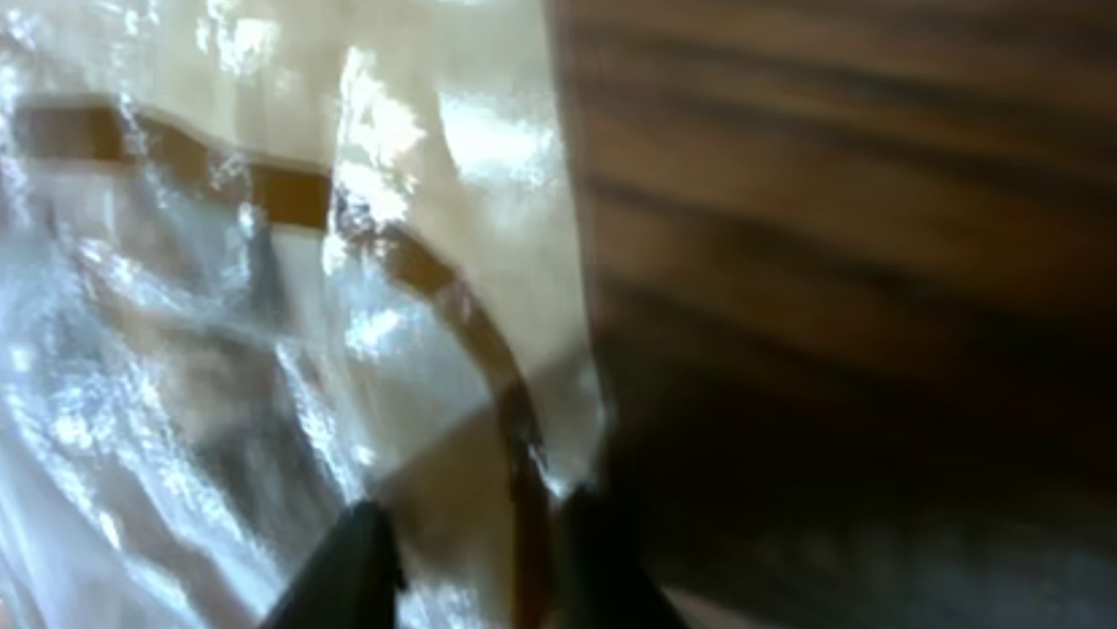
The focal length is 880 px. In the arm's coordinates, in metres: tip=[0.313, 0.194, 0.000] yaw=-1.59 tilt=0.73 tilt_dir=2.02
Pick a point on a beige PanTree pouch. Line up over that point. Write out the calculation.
Beige PanTree pouch: pixel (165, 187)
Spot straight below the gripper: (500, 550)
Offset right in the image: about -0.053 m
Offset up in the image: about 0.023 m
Image right, in the arm's axes = (cos(yaw), sin(yaw)) = (cos(-1.59), sin(-1.59)) = (-0.019, -1.000)
Image up, in the arm's axes = (-sin(yaw), cos(yaw)) = (1.000, -0.019)
Move = offset right * image right + offset up * image up = -0.053 * (-0.019, -1.000) + 0.023 * (1.000, -0.019) = (0.024, 0.053) m
Goal = tip + move = (0.313, 0.194) + (0.024, 0.053) = (0.337, 0.247) m
Length of the move = sqrt(0.024^2 + 0.053^2) = 0.058 m
Lined up to begin with (within 0.02 m)? 0.058 >= 0.02, so no
